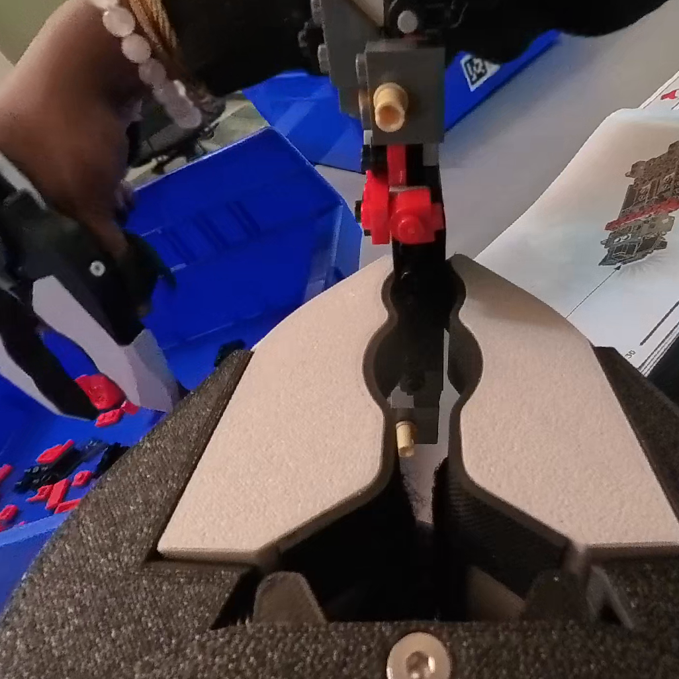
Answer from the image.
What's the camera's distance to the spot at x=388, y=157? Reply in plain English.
That's 96 mm.

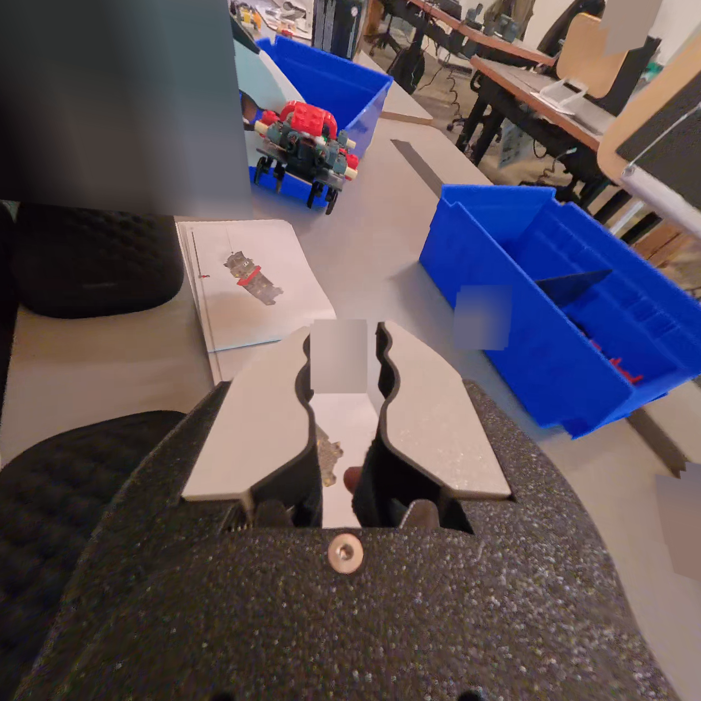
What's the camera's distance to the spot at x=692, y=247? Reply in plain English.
That's 2715 mm.

